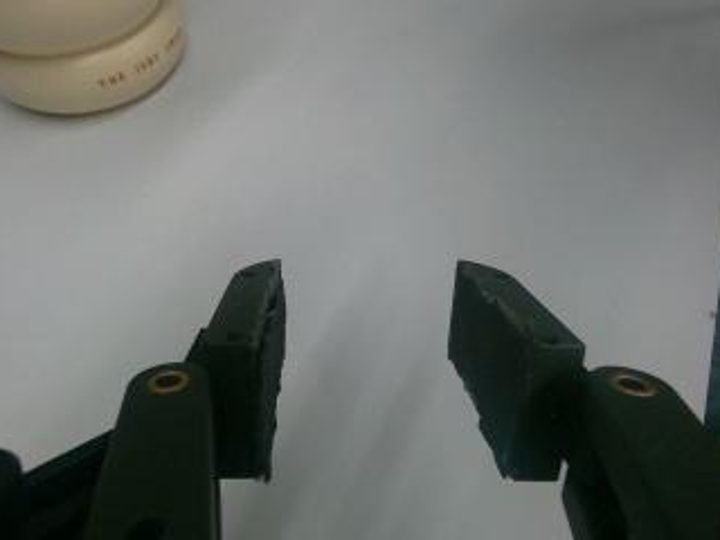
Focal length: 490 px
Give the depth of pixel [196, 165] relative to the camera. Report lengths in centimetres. 22.1
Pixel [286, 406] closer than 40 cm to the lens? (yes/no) yes
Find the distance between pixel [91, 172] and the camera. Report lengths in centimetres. 21.3
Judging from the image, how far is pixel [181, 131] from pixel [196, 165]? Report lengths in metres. 0.024
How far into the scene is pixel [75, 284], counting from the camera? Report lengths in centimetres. 18.4
